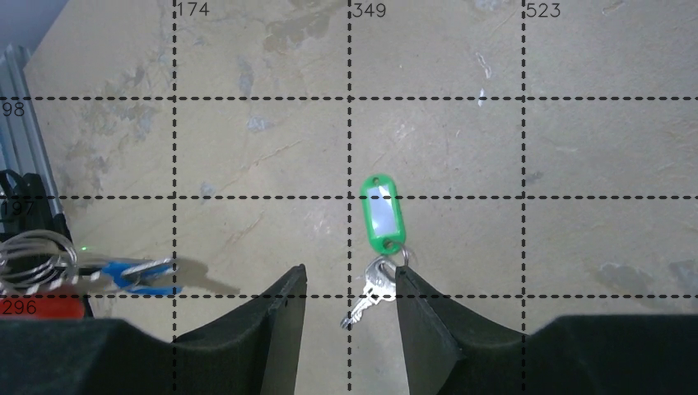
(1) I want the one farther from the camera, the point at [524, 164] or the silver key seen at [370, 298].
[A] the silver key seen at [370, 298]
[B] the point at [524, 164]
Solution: [A] the silver key seen at [370, 298]
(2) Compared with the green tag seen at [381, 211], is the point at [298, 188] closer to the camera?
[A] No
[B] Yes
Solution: [A] No
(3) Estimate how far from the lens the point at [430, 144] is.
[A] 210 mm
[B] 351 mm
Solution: [A] 210 mm
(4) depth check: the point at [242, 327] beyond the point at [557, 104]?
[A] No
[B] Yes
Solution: [A] No
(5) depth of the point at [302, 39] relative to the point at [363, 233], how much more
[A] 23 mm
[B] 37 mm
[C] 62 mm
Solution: [B] 37 mm
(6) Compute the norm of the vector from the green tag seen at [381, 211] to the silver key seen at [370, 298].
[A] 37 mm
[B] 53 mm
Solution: [B] 53 mm
